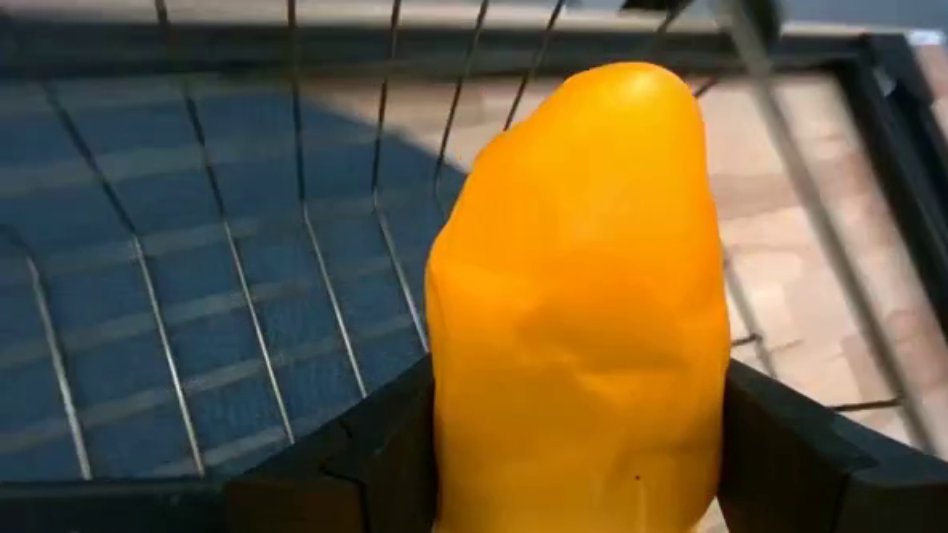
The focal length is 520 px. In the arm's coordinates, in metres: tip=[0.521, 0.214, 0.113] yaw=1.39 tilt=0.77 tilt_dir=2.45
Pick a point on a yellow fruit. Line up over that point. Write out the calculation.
Yellow fruit: pixel (578, 320)
Going straight down, the gripper lands at: (564, 377)
Error right in the picture ≈ -0.017 m (measured in the arm's xy plane; from this camera angle, the point appears right of the landing spot)
Error up in the picture ≈ 0.003 m
Picture right, in the arm's axes = (cos(yaw), sin(yaw)) = (cos(1.39), sin(1.39)) = (0.180, 0.984)
Picture up, in the arm's axes = (-sin(yaw), cos(yaw)) = (-0.984, 0.180)
Move = error right · picture right + error up · picture up = -0.017 · (0.180, 0.984) + 0.003 · (-0.984, 0.180) = (-0.006, -0.016) m
New position = tip + move = (0.521, 0.214) + (-0.006, -0.016) = (0.515, 0.198) m
Distance to move = √((-0.006)² + (-0.016)²) = 0.017 m
Already lined up (within 0.02 m)? 0.017 < 0.02, so yes
